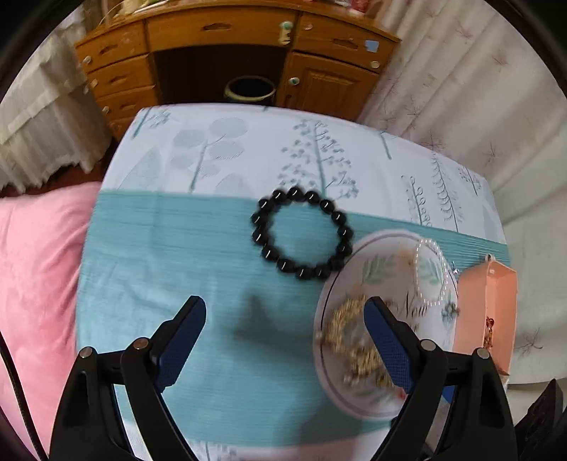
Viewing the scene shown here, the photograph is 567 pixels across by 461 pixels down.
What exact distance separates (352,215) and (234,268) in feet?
0.418

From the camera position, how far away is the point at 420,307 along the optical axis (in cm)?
19.5

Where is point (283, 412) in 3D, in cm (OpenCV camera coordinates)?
(0.1, 14.8, 14.6)

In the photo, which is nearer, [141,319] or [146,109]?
[141,319]

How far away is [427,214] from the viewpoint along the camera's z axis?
0.236m

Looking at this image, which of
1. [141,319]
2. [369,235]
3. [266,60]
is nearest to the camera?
[141,319]

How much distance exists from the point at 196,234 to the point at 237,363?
115 mm

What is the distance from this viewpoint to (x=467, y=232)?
0.246 m

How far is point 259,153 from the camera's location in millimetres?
219

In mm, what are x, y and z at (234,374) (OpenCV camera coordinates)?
(-39, 109, 151)

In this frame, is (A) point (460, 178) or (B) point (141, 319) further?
(A) point (460, 178)

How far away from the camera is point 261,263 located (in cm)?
18.4

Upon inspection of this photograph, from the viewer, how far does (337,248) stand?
0.191 metres

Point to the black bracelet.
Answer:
[301, 235]

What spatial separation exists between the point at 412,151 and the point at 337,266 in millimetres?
234

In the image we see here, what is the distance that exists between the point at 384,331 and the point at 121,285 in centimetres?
20.4

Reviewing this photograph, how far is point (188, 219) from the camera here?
7.28 inches

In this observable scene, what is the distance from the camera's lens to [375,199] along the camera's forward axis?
22.6 centimetres
